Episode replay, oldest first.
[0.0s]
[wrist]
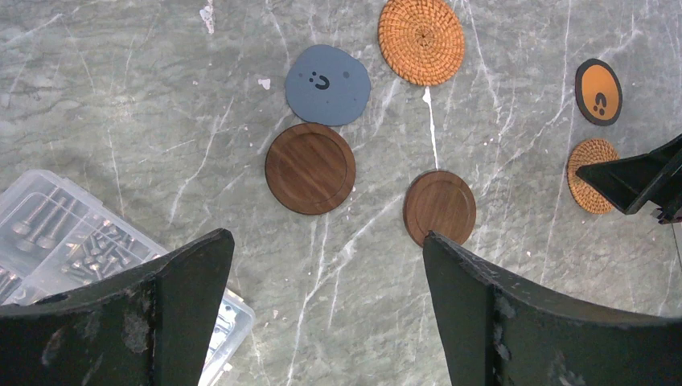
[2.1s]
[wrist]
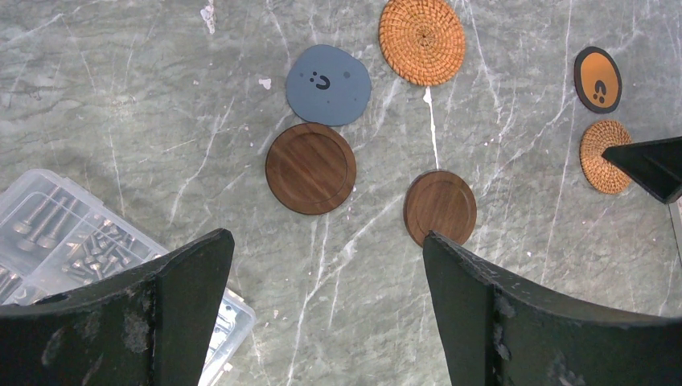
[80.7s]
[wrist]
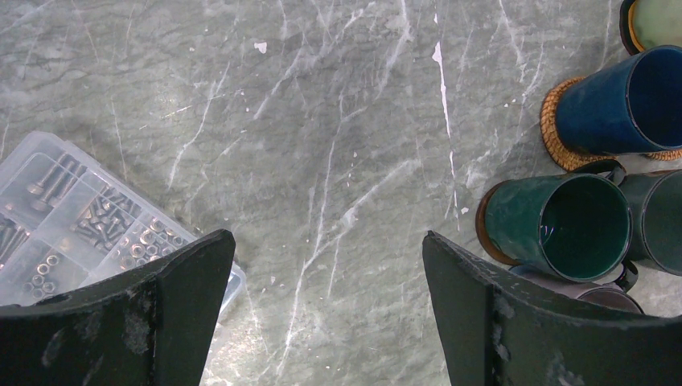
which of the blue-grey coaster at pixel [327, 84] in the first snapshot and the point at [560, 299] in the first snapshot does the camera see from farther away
blue-grey coaster at pixel [327, 84] in the first snapshot
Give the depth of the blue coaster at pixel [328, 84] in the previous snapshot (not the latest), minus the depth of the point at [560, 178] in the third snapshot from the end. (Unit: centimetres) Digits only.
-8.8
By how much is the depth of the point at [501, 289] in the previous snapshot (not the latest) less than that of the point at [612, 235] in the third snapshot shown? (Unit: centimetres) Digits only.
21.2
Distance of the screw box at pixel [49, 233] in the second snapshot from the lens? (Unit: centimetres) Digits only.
27.3
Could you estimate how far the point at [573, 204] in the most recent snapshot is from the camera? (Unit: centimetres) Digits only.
33.3
